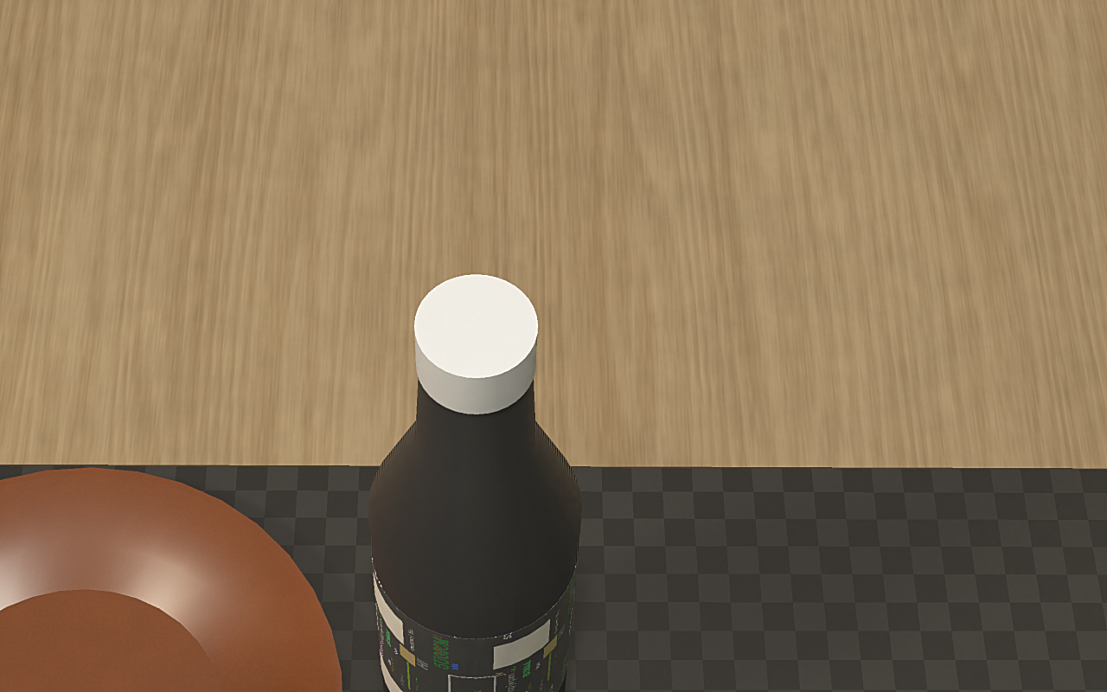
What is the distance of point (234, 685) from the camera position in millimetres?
696

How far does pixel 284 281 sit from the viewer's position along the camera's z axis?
185.8 centimetres

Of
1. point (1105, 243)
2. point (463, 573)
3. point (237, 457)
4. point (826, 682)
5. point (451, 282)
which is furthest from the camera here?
point (1105, 243)

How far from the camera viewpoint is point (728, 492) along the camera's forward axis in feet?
2.46

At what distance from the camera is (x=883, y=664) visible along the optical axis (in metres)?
0.71

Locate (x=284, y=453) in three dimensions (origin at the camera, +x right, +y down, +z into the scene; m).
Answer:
(-0.227, 0.091, 1.764)

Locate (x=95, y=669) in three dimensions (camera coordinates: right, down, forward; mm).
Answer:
(-153, 108, 700)

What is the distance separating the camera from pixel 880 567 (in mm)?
735

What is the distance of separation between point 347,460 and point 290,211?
26.6cm

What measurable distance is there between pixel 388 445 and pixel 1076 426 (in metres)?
0.59

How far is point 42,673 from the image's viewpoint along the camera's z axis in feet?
2.29

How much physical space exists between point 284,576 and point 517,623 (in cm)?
14.3

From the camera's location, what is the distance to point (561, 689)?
2.196ft

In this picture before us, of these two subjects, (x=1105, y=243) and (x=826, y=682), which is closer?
(x=826, y=682)

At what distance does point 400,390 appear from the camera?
1802 millimetres

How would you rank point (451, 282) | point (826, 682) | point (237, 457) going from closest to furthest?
1. point (451, 282)
2. point (826, 682)
3. point (237, 457)

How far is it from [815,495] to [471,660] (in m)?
0.19

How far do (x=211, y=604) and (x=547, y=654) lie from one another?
0.471ft

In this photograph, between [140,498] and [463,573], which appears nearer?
[463,573]

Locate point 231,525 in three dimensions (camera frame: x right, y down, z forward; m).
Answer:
(-0.110, 0.061, 0.715)

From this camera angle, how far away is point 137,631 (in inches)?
27.86

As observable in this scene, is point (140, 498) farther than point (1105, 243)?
No

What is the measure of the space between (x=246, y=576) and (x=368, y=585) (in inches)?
1.70
